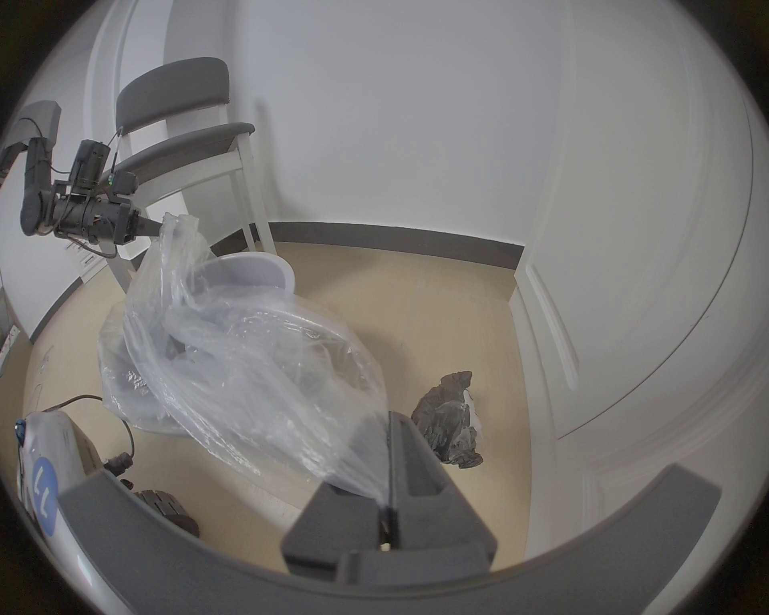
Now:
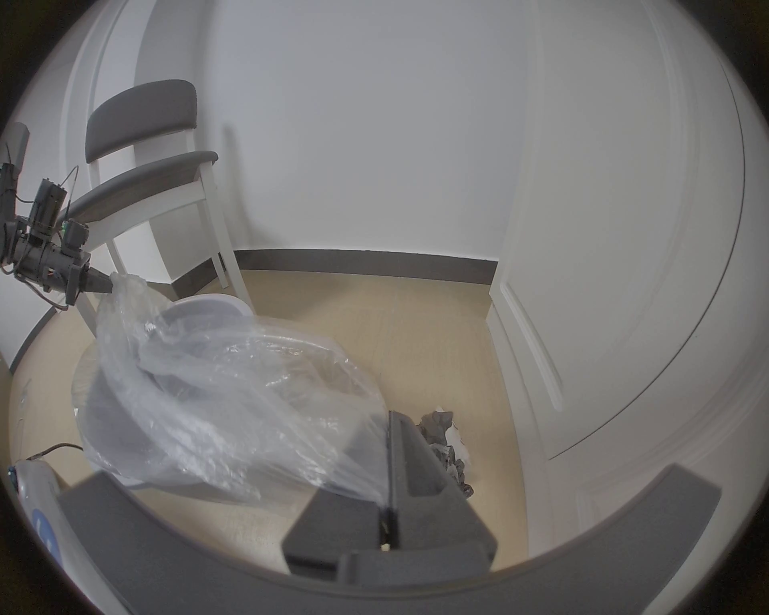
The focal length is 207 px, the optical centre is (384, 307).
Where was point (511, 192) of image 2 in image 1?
[542, 177]
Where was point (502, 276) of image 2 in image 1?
[527, 261]
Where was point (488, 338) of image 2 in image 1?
[509, 320]
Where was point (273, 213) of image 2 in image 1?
[304, 187]
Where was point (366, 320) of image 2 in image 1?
[391, 294]
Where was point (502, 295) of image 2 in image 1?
[527, 278]
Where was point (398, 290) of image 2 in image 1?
[424, 267]
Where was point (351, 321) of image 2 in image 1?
[377, 293]
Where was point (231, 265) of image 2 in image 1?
[264, 235]
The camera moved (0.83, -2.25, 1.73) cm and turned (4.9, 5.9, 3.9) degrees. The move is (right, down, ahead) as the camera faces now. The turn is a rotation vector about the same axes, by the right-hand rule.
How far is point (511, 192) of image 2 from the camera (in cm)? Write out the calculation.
In image 1: (542, 177)
Lens distortion: too large to triangulate
Estimated depth ~ 50.5 cm
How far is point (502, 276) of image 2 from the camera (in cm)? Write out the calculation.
In image 1: (527, 261)
Lens distortion: too large to triangulate
Estimated depth ~ 41.9 cm
